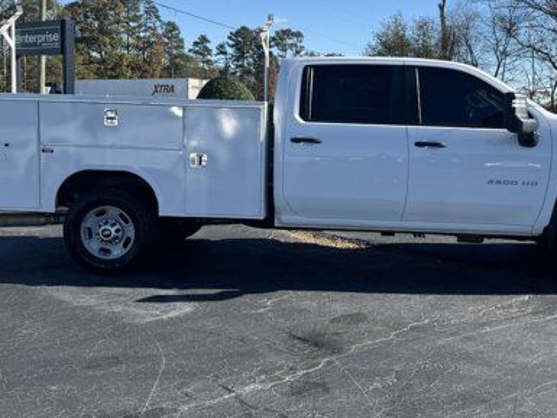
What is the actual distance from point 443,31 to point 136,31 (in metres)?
43.9

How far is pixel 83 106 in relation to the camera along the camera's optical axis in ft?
21.9

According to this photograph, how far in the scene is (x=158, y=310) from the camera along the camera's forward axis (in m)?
5.88

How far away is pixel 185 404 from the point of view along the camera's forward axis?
402 cm

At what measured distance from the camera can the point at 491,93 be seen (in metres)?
6.13

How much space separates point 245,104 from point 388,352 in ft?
9.17

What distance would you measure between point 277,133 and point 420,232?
1.63m

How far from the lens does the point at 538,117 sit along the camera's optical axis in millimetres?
6048

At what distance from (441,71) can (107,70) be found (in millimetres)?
68671

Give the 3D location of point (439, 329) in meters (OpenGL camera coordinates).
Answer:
(1.25, -0.94, -5.27)

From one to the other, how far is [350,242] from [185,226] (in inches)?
86.0

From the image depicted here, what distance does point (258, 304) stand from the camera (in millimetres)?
6006

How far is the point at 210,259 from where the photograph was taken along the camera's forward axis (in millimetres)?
7827

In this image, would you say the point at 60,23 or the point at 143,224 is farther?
the point at 60,23

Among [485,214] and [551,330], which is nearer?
[551,330]

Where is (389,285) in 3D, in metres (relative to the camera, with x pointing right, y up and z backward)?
(1.09, -0.75, -6.62)

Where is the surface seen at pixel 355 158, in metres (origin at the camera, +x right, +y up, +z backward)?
(0.71, 0.47, -6.25)

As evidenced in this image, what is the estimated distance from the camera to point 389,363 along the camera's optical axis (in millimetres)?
4567

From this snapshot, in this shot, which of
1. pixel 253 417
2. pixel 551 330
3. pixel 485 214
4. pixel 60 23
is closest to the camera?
pixel 253 417

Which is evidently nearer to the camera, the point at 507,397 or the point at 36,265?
the point at 507,397

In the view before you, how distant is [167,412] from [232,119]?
3.24m

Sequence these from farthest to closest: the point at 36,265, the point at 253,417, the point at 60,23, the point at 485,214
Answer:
the point at 60,23, the point at 36,265, the point at 485,214, the point at 253,417

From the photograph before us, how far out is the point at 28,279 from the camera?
22.9 ft
